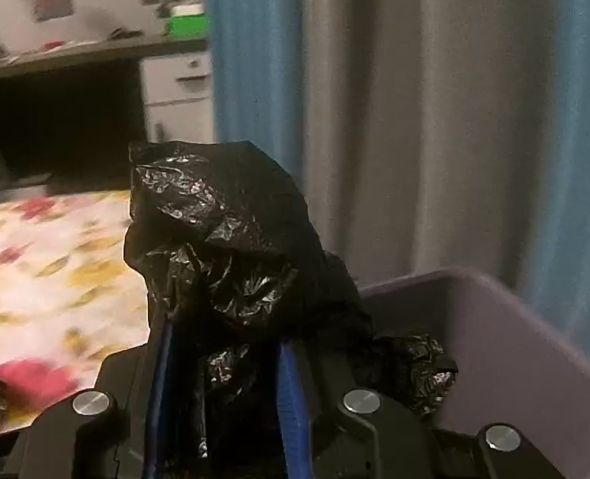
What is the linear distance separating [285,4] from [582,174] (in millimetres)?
376

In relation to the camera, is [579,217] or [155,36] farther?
[155,36]

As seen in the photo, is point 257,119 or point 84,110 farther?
point 84,110

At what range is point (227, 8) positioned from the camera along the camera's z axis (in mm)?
957

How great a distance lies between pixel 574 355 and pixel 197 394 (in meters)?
0.31

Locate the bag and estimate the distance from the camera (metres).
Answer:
(225, 236), 0.101 metres

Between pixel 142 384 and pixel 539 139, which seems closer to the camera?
pixel 142 384

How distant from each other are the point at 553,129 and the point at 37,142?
1684 mm

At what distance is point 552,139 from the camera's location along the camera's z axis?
0.33m

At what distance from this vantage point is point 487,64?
32.4cm

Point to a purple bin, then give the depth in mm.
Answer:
(514,351), 352 mm

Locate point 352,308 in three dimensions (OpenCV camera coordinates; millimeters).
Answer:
(15, 18, 120)

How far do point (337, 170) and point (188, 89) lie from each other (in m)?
1.01

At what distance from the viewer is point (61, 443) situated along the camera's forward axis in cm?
6.3

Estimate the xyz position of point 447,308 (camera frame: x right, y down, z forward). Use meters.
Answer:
(0.139, 0.063, 0.408)

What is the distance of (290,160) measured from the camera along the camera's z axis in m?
0.59

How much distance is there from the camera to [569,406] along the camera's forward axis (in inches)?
11.55

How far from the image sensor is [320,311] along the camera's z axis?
108 mm

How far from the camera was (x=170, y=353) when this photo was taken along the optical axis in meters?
0.09
